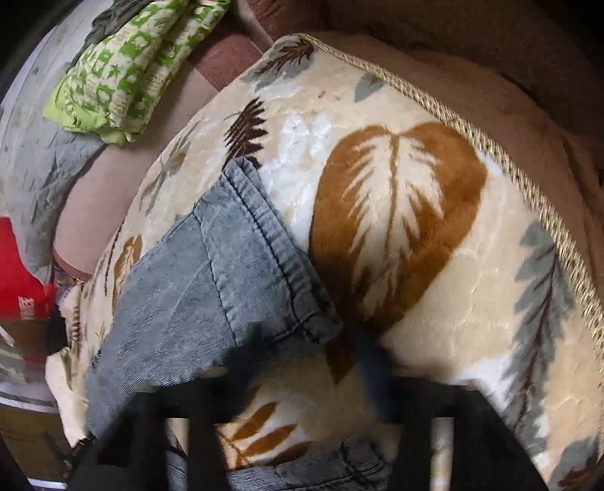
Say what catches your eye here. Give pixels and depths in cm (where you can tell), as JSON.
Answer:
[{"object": "blanket", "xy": [396, 226], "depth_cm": 11.1}, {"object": "green patterned cloth", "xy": [125, 67]}]

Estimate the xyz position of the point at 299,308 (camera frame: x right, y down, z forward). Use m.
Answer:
(-0.003, 0.023, 0.125)

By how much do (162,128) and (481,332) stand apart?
0.494 m

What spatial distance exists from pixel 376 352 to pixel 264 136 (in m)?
0.196

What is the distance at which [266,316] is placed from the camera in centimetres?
13.3

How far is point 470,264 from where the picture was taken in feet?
0.294

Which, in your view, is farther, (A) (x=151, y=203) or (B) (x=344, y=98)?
(A) (x=151, y=203)

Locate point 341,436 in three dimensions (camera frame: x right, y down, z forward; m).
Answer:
(0.020, 0.094, 0.103)

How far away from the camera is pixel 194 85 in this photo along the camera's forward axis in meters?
0.270

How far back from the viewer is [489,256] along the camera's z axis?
0.282 feet

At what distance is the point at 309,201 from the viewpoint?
0.147m

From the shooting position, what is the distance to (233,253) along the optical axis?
15.7cm

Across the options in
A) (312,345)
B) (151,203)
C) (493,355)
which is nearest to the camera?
(493,355)

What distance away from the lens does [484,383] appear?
7.5 centimetres

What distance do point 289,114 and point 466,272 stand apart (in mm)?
192

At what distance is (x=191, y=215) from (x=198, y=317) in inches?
4.05

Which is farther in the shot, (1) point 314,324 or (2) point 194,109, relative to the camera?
(2) point 194,109

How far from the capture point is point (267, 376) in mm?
132
